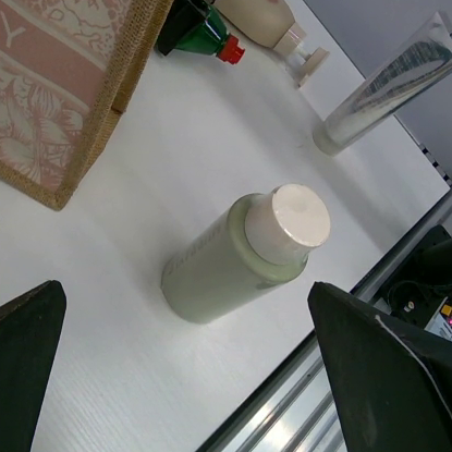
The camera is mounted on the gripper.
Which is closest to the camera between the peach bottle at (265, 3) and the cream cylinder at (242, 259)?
the cream cylinder
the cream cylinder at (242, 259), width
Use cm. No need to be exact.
~6 cm
